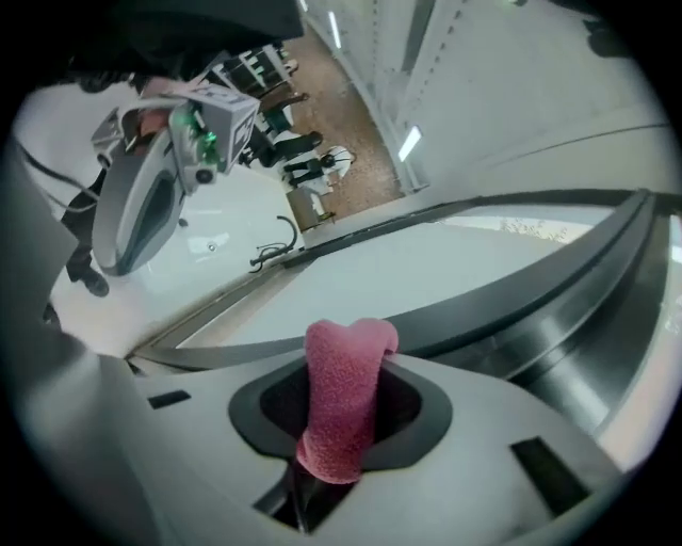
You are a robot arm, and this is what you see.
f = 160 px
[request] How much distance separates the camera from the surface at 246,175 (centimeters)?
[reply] About 99.5 centimeters.
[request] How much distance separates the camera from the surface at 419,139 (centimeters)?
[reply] About 175.0 centimeters.
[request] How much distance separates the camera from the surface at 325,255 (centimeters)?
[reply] About 172.0 centimeters.
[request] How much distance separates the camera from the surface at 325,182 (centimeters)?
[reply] About 307.5 centimeters.
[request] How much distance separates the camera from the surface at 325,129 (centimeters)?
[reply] About 298.6 centimeters.
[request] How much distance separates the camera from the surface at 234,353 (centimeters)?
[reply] About 20.8 centimeters.
